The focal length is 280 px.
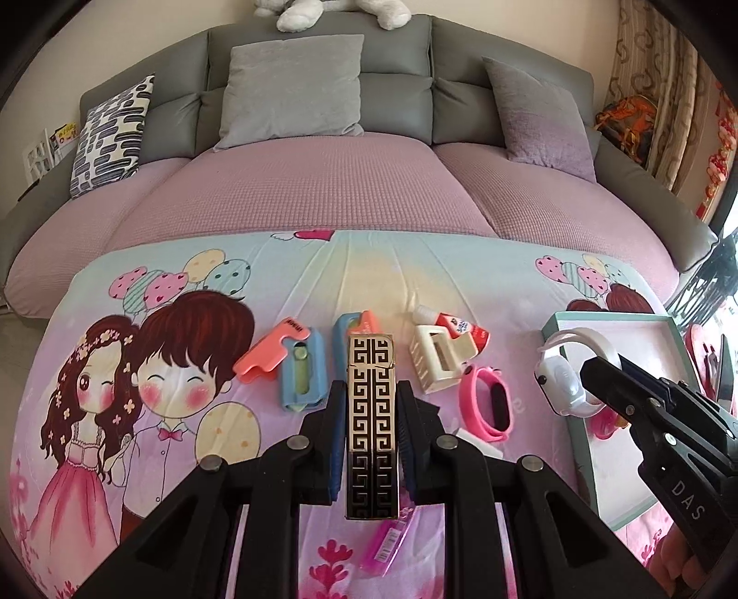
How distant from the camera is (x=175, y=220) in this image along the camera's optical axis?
388 mm

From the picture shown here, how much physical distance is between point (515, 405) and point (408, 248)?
0.716 feet

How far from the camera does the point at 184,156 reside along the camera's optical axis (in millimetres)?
700

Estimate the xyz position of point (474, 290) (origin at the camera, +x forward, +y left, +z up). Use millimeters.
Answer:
(298, -118, 30)

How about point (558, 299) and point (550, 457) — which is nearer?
point (550, 457)

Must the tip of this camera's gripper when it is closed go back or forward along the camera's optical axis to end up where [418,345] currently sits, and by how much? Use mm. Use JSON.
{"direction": "forward", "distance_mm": 98}

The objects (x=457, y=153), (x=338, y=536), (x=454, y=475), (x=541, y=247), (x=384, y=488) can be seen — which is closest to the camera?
(x=454, y=475)

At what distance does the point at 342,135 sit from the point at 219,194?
0.373 meters

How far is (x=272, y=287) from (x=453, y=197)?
35.9cm

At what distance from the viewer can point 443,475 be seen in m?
0.070

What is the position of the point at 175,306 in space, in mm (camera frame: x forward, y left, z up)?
(258, 210, 12)

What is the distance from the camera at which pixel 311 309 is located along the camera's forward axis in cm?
26.9

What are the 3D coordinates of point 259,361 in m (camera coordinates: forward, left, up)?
(0.213, 0.086, -0.035)

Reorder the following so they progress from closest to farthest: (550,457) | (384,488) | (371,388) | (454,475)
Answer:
1. (454,475)
2. (384,488)
3. (371,388)
4. (550,457)

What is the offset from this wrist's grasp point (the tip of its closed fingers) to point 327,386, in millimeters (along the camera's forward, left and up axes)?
(85, 31, -19)

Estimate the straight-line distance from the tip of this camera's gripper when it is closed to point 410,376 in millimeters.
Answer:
112

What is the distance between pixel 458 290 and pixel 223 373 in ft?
0.819

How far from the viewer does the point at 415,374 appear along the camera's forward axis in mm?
237

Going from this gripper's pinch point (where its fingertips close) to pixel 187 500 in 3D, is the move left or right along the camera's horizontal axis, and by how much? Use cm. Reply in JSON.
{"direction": "left", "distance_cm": 4.7}

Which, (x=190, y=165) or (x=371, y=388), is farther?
(x=190, y=165)

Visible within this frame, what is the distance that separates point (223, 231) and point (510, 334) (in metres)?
0.405

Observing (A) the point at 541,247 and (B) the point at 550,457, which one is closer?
(B) the point at 550,457

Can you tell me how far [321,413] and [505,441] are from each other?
0.179 m

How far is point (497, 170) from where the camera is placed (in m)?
0.572

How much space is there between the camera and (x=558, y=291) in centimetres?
30.6

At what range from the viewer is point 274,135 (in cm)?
58.4

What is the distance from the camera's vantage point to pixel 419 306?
0.869 feet
